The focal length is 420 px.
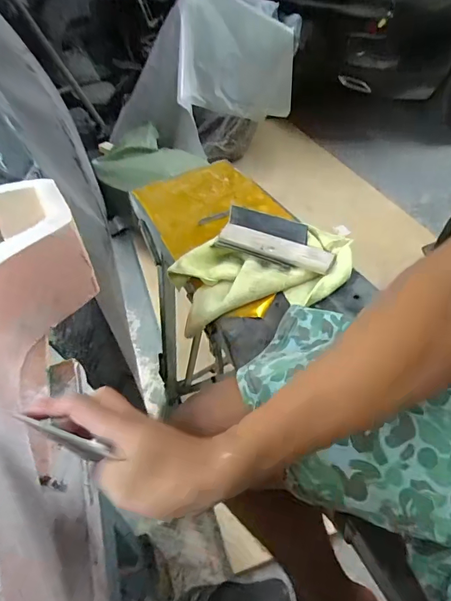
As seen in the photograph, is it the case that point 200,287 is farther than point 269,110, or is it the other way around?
point 269,110

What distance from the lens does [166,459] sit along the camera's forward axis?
299mm

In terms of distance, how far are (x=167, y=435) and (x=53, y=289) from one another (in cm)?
32.5

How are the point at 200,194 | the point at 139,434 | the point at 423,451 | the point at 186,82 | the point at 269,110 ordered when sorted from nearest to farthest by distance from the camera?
the point at 139,434
the point at 423,451
the point at 200,194
the point at 186,82
the point at 269,110

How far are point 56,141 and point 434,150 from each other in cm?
191.7

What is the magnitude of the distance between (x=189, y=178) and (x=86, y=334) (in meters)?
0.42

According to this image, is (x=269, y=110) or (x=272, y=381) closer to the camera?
(x=272, y=381)

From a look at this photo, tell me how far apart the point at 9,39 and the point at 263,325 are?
4.905 feet

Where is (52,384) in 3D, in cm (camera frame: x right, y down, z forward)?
(-21.6, 10.5, 52.6)

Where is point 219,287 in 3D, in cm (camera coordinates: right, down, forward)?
(-0.9, -2.1, 66.6)

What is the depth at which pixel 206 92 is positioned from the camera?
2.08m

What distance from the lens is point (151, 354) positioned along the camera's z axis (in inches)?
58.11

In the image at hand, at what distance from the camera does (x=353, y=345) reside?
1.011ft

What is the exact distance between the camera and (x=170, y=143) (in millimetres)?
2465

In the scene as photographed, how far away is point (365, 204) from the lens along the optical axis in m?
1.97

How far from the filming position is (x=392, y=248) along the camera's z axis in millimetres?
1771

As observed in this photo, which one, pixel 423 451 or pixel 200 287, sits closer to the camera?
pixel 423 451

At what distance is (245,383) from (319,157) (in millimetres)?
2056

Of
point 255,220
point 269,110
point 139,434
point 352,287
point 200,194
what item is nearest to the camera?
point 139,434

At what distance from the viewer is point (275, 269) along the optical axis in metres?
0.66

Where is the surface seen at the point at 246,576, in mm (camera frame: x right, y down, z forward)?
(49, 641, 975)

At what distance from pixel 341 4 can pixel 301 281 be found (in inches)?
89.13

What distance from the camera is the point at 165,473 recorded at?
0.29 m
